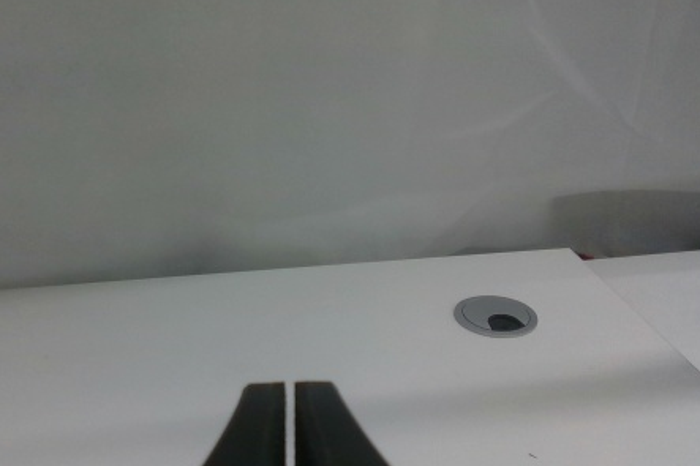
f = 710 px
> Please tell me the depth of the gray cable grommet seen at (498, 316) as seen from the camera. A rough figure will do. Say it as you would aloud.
Fifty-two centimetres
